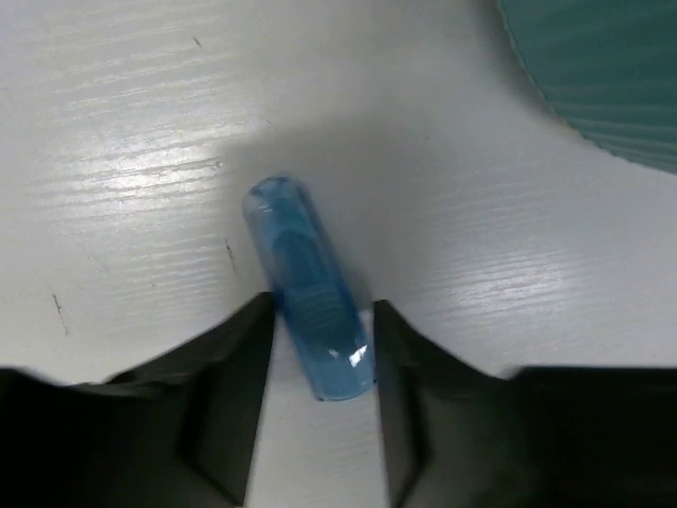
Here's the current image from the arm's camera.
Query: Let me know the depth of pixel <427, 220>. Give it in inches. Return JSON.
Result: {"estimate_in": 5.9}
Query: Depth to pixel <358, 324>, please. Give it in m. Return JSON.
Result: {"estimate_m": 0.147}
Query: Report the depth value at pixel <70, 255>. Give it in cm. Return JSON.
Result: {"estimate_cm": 14.1}
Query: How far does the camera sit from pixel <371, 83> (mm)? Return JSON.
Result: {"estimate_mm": 132}
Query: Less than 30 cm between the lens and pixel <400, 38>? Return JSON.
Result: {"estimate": true}
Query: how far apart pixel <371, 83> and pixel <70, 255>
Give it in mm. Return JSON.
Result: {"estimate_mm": 117}
